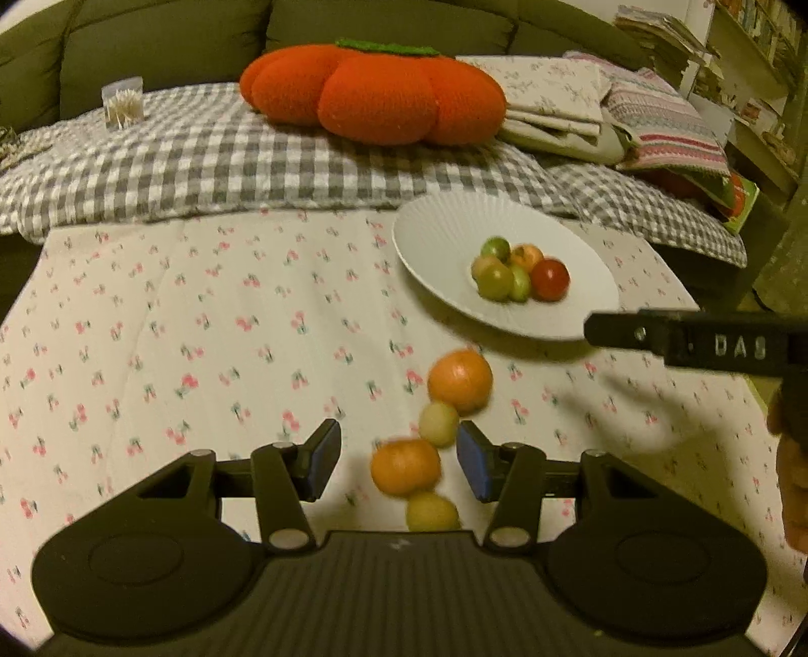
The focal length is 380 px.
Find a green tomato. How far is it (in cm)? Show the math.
Location: (495, 283)
Opposite edges: (487, 298), (504, 264)
Apparent span = √((504 - 487)² + (298 - 264)²) = 38 px
Actual span ≈ 3.1 cm
Distance = focal length · actual span / apparent span = 380 · 3.1 / 38 = 31.0 cm
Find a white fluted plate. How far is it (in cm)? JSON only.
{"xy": [442, 231], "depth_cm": 34.0}
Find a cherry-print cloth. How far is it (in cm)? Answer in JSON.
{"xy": [152, 343], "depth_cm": 23.0}
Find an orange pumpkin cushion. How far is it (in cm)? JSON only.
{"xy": [380, 99], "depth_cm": 32.2}
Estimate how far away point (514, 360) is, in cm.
27.1
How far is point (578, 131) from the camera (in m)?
0.505
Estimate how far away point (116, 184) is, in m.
0.295
